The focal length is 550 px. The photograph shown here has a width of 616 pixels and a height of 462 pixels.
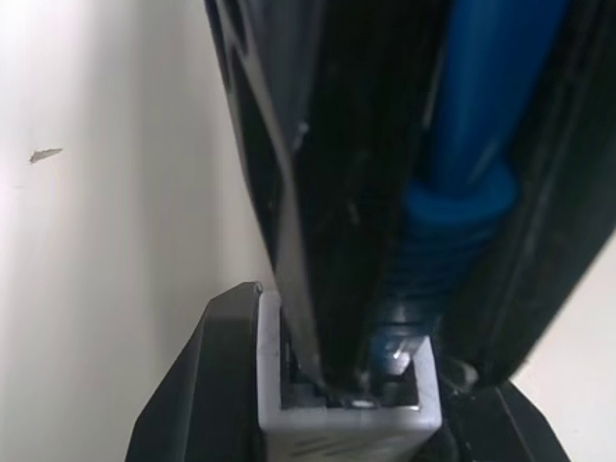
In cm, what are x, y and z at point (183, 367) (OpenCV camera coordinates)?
(-1.6, 1.7, 6.7)

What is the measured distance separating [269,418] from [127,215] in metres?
0.068

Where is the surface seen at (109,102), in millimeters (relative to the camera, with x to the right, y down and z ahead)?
(-49, -31, 133)

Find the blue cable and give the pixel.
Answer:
(495, 67)

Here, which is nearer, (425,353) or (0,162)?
(425,353)

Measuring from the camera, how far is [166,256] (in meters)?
0.112

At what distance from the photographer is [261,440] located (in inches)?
2.56

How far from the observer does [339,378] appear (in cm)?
5.9

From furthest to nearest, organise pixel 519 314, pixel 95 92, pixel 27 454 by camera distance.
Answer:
1. pixel 95 92
2. pixel 27 454
3. pixel 519 314

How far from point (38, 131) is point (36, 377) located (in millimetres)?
60

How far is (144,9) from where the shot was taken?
150 mm

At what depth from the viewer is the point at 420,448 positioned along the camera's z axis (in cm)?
6.9

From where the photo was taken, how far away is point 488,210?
0.052m

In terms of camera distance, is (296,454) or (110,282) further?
(110,282)

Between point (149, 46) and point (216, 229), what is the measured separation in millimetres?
60

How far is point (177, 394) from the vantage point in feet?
0.208

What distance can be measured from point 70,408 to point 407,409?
63 mm

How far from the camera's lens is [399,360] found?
6.2 cm

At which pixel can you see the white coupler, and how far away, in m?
[349, 419], 0.063 m
